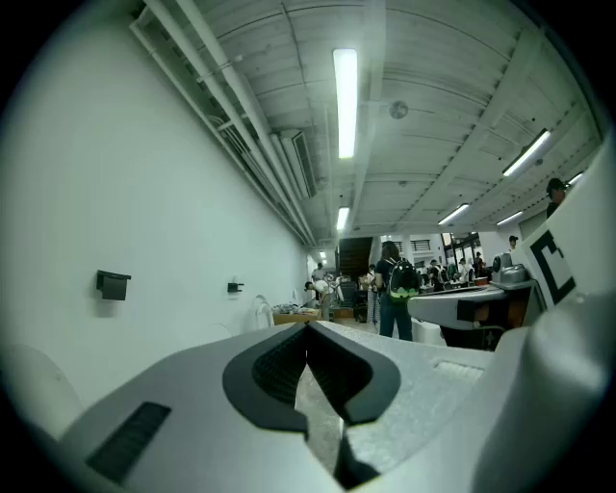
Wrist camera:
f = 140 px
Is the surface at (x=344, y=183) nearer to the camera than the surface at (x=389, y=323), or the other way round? surface at (x=389, y=323)
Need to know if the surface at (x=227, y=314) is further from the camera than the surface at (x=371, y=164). Nope.
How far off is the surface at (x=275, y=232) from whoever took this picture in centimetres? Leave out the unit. 286
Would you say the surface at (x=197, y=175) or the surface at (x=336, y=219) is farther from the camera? surface at (x=336, y=219)
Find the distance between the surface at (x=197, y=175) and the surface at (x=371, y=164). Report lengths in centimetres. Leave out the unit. 237
